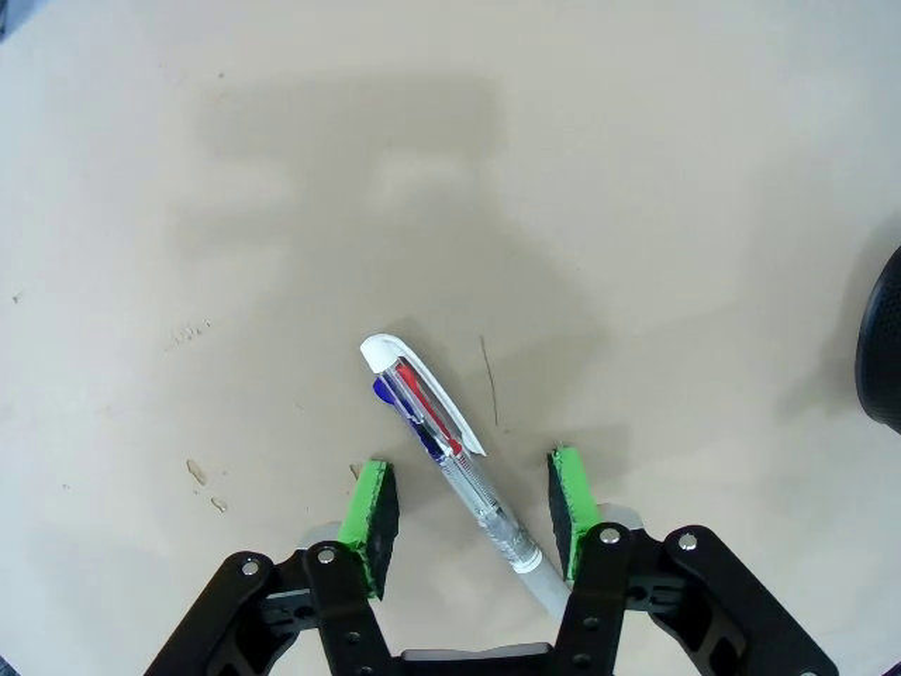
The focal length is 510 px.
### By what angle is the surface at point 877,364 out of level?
79°

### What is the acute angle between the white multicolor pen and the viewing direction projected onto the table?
28°

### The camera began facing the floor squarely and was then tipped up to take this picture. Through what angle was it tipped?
18°

